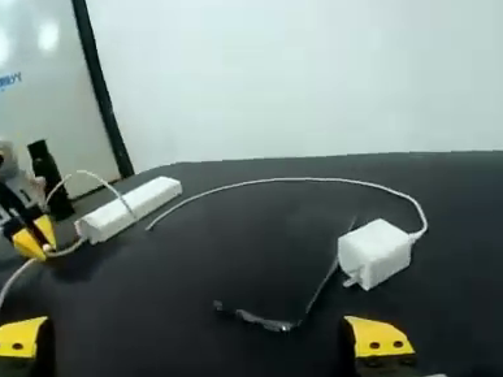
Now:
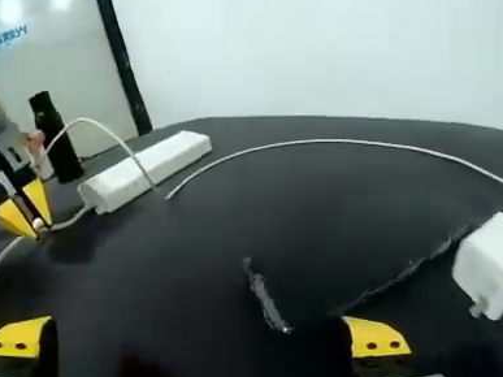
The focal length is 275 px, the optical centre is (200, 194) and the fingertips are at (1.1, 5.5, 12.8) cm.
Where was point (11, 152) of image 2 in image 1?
[22, 193]
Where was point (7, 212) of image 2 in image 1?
[23, 238]
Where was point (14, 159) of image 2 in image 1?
[25, 199]
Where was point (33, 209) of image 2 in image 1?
[42, 238]
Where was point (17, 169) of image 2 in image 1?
[28, 207]
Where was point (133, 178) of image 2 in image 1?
[120, 215]
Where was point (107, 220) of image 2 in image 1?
[98, 249]
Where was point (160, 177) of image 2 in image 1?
[141, 214]
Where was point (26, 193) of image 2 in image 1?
[37, 225]
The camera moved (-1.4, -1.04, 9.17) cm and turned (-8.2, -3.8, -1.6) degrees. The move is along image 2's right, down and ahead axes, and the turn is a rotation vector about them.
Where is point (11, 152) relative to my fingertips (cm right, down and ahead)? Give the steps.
In image 1: (22, 193)
Lens distortion: too large to triangulate
Estimated depth ≈ 23.2 cm
Right of the camera ≈ -19.5 cm
Down from the camera ≈ -4.3 cm
From the fingertips = (right, down, depth) - fingertips = (-19.5, -4.3, 23.2) - (1.1, 5.5, 12.8) = (-20.6, -9.8, 10.4) cm
Between the fingers? no
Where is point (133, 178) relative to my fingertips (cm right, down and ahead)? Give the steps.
In image 1: (120, 215)
Lens distortion: small
Without the rotation = (120, 215) rotated by (8.2, 3.8, 1.6) degrees = (139, 174)
Shift in x = 139 - 133 = 6 px, too small to triangulate
Estimated depth ≈ 34.9 cm
Right of the camera ≈ -8.7 cm
Down from the camera ≈ -2.0 cm
From the fingertips = (right, down, depth) - fingertips = (-8.7, -2.0, 34.9) - (1.1, 5.5, 12.8) = (-9.8, -7.5, 22.1) cm
Between the fingers? no
